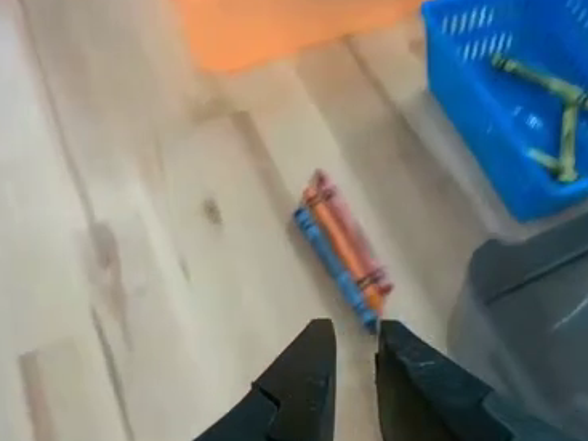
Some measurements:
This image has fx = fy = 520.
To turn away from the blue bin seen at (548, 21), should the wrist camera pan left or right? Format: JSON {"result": "left"}
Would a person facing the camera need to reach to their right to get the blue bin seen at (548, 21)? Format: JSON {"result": "no"}
